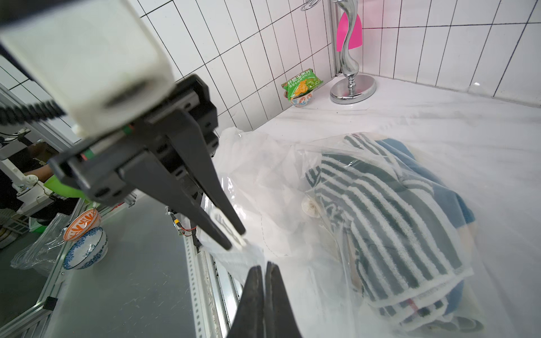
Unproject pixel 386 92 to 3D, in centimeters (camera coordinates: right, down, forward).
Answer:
(41.3, -23.9, 63.5)

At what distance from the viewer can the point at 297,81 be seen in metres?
0.699

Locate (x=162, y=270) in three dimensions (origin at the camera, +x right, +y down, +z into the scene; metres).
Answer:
(-0.250, 0.234, 0.468)

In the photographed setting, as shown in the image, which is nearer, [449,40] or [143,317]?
[143,317]

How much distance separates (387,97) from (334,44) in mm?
359

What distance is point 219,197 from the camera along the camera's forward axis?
0.130 metres

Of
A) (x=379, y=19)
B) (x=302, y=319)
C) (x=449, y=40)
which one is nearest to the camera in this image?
(x=302, y=319)

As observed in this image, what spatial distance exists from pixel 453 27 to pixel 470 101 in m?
0.180

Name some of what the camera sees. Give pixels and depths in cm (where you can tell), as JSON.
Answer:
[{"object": "white slider clip", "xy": [227, 227]}, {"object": "vacuum bag", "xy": [277, 181]}, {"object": "folded towel", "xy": [395, 210], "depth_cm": 25.2}]

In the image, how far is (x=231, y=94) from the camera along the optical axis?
2.385ft

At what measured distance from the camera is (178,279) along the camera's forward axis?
43.6 cm

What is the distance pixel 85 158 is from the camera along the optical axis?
10.3cm

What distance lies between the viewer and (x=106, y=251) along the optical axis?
57.9 cm

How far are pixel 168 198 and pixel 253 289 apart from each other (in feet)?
0.239

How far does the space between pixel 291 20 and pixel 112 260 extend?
0.945 m

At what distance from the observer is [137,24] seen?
0.051 m

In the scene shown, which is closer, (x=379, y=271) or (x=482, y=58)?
(x=379, y=271)

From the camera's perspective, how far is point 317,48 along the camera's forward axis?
78.9 cm
